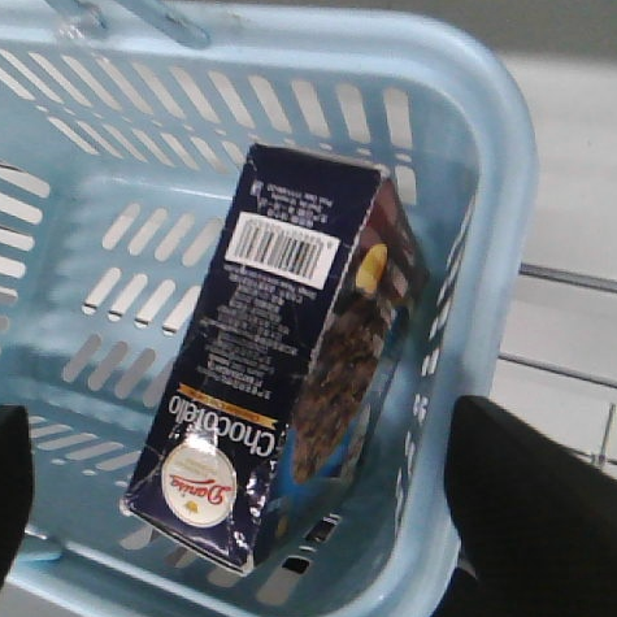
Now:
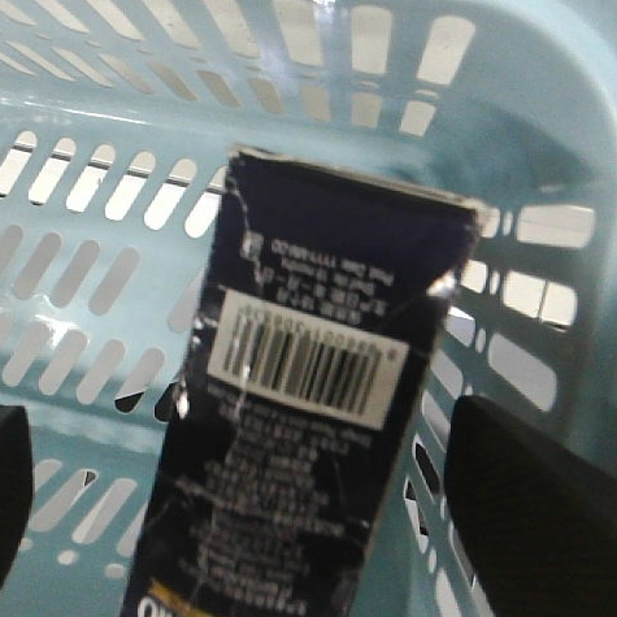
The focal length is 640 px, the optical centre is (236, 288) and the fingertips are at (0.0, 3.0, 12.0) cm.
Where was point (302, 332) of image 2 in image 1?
[279, 232]
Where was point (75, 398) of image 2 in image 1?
[142, 401]
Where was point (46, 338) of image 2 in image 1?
[125, 353]
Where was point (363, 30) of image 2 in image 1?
[346, 104]
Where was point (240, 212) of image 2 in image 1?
[253, 171]
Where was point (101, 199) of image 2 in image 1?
[180, 252]
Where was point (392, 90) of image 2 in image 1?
[381, 157]
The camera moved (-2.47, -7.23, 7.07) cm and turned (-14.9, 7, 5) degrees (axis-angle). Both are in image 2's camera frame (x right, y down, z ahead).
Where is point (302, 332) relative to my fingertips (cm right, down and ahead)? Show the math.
Match in image 1: (279, 232)
Lens distortion: small
Corrected for the turn = (279, 232) rotated by (14.9, -7, -5) degrees = (188, 56)
Disparity in y = 56 - 332 = -276 px
Pixels from centre = 56 - 288 = -232 px
Depth = (focal length * move down - pixels from centre * move ahead) / disparity = (640 * (-7.23) - (-232) * 7.07) / (-276) = (-4627.2 - (-1640.24)) / (-276) = -2986.96 / (-276) = 10.8 cm
Right of the camera = (x - centre x) * depth / focal length = (302 - 236) * 10.8 / 640 = 1.1 cm
Down from the camera = (y - centre y) * depth / focal length = (332 - 288) * 10.8 / 640 = 0.7 cm
From the fingertips = (right, down, depth) - fingertips = (1.1, 0.7, 10.8) - (0.0, 3.0, 12.0) = (1.1, -2.3, -1.2) cm
Between the fingers? no
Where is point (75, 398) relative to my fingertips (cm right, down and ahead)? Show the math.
Match in image 1: (142, 401)
Lens distortion: small
Corrected for the turn = (142, 401) rotated by (14.9, -7, -5) degrees = (65, 245)
Disparity in y = 245 - 398 = -153 px
Pixels from centre = 245 - 288 = -43 px
Depth = (focal length * move down - pixels from centre * move ahead) / disparity = (640 * (-7.23) - (-43) * 7.07) / (-153) = (-4627.2 - (-304.01)) / (-153) = -4323.19 / (-153) = 28.3 cm
Right of the camera = (x - centre x) * depth / focal length = (75 - 236) * 28.3 / 640 = -7.1 cm
Down from the camera = (y - centre y) * depth / focal length = (398 - 288) * 28.3 / 640 = 4.9 cm
From the fingertips = (right, down, depth) - fingertips = (-7.1, 4.9, 28.3) - (0.0, 3.0, 12.0) = (-7.1, 1.9, 16.3) cm
Between the fingers? no
